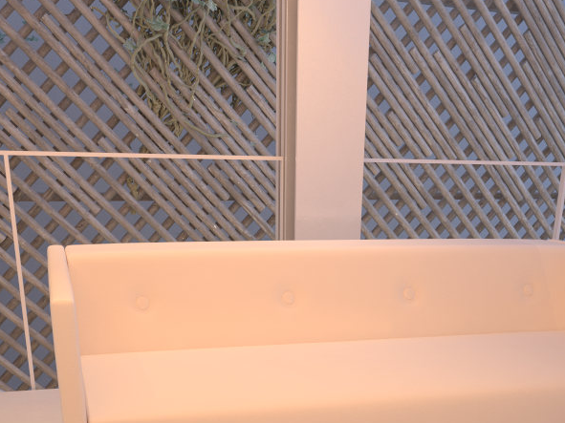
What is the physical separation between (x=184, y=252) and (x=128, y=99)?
2010 mm

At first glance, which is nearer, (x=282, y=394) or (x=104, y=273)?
(x=282, y=394)

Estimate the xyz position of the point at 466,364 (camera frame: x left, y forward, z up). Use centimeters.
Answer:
(-28, 117, -22)

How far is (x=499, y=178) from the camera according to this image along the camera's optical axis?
12.6ft

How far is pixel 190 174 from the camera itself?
10.8 ft

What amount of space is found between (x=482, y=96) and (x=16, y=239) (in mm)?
2556

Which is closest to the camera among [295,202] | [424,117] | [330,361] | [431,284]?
[330,361]

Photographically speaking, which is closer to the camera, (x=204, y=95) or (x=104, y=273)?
(x=104, y=273)

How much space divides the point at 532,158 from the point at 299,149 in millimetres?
3866

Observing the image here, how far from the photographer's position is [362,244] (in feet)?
4.72

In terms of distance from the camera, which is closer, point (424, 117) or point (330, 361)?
point (330, 361)

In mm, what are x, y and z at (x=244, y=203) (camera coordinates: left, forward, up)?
(154, 3371, 20)

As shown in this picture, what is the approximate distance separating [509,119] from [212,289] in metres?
4.23

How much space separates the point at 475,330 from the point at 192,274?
52 centimetres

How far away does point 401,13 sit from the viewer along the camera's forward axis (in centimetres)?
357

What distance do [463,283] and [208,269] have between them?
1.51 feet

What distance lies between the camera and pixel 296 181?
5.74ft

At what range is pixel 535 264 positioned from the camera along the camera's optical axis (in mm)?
1489

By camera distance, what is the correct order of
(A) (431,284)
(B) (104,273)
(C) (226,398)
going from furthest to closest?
(A) (431,284), (B) (104,273), (C) (226,398)

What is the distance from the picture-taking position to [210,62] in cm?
329

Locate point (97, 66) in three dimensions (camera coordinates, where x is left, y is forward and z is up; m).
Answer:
(0.67, 3.19, 0.49)

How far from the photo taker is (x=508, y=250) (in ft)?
4.86

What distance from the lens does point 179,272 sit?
1312 mm
